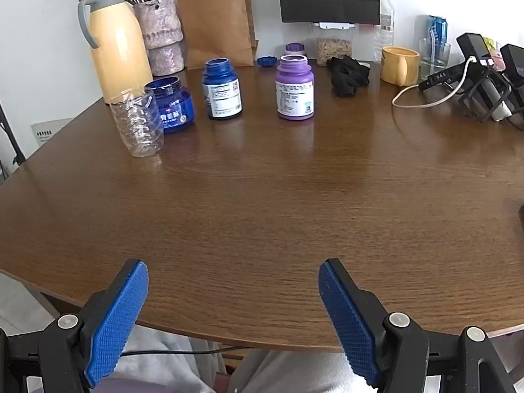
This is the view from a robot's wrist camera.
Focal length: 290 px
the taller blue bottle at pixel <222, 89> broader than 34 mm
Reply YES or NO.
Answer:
YES
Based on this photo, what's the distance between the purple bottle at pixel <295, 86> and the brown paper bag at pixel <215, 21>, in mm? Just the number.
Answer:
454
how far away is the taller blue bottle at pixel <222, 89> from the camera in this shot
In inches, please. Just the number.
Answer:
18.1
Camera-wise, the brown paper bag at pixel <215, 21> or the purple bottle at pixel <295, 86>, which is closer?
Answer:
purple bottle
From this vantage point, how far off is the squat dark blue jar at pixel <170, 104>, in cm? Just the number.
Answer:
45.4
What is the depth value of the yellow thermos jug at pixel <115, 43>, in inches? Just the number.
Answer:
23.0
